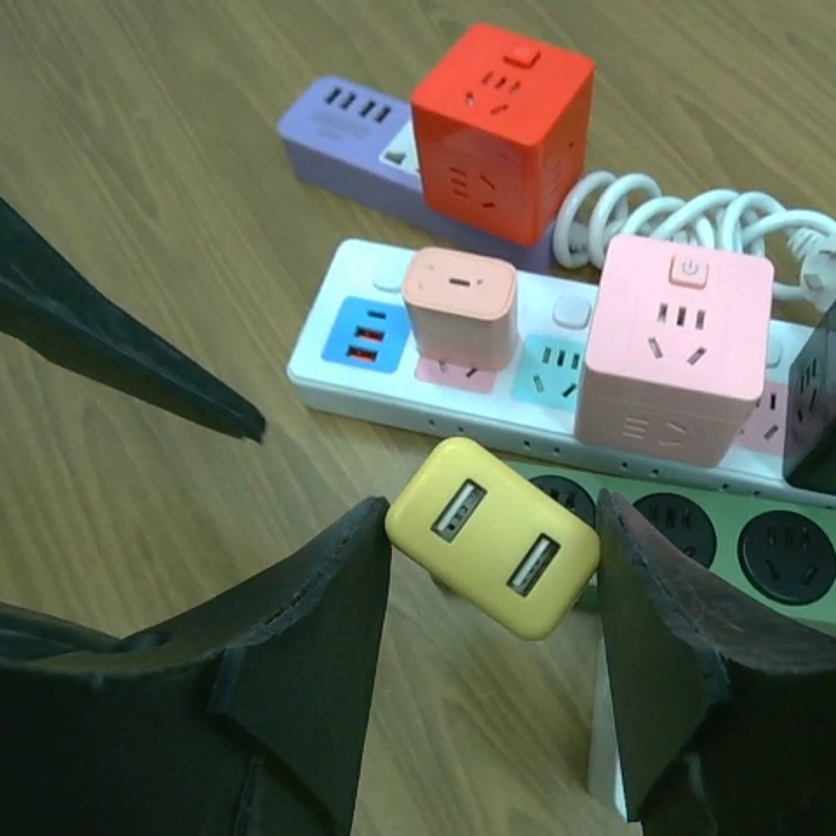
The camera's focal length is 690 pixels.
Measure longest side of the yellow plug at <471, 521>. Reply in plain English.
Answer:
It's about 3.9 centimetres long.
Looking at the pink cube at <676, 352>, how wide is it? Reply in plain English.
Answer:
roughly 5.8 centimetres
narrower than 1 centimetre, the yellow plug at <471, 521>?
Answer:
no
